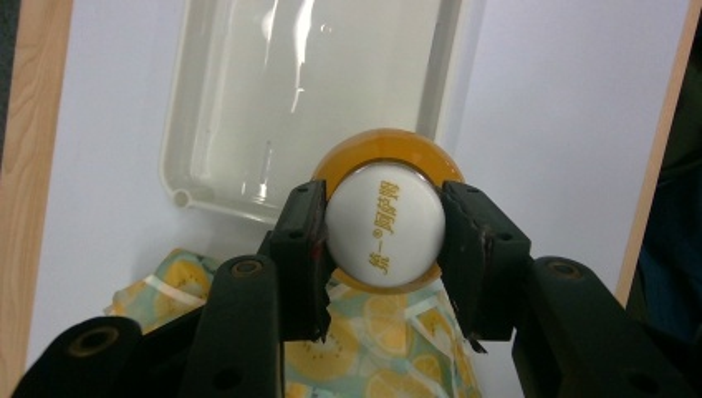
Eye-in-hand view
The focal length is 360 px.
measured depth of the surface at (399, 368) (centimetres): 22.5
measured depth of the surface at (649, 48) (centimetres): 26.6
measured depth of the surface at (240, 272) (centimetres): 7.3
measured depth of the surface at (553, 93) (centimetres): 27.6
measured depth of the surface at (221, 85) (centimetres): 30.5
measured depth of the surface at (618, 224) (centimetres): 27.6
